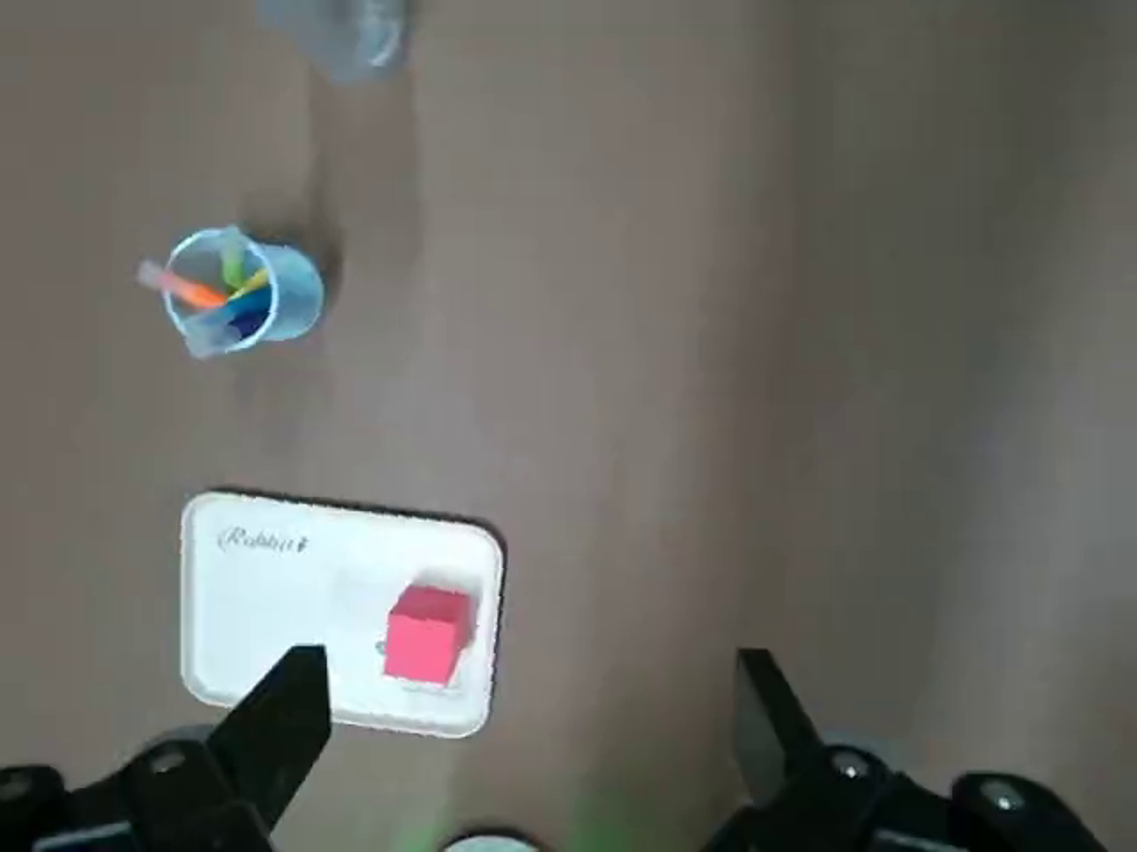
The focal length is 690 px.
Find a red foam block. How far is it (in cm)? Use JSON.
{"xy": [430, 636], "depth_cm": 60.0}
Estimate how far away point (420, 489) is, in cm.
64.1
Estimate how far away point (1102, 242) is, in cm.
57.4
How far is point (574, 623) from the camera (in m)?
0.660
